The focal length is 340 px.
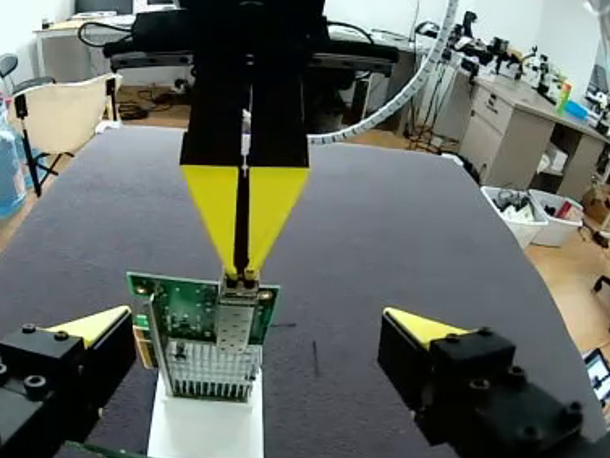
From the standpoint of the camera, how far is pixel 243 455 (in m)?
0.197

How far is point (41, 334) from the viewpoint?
0.219ft

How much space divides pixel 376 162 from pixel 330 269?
0.892 ft

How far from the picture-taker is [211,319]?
15.5 cm

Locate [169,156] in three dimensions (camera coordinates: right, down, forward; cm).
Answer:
(-20.2, -10.7, 47.2)

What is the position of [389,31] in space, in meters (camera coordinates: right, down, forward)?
(0.771, -1.629, 2.477)

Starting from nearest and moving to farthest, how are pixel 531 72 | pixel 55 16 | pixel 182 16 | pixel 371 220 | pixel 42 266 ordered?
pixel 182 16, pixel 42 266, pixel 371 220, pixel 55 16, pixel 531 72

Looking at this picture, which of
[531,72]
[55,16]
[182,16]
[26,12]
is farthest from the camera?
[531,72]

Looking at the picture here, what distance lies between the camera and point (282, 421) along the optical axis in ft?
0.754

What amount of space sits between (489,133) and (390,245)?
5.562ft

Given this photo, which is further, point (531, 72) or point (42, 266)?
point (531, 72)

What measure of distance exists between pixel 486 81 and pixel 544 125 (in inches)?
17.32

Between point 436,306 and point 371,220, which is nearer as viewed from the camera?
point 436,306

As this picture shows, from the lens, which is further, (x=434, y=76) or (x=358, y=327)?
(x=434, y=76)

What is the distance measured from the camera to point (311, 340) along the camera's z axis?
292 mm

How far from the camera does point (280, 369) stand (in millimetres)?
264

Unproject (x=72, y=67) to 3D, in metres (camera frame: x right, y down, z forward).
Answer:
(-2.020, -1.392, 2.218)

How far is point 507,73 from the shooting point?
7.198 ft

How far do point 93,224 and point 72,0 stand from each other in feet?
10.199

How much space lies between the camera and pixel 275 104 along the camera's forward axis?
0.138 meters

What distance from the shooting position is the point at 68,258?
29.4cm

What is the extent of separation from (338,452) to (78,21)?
115.31 inches

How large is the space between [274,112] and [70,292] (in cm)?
27.1
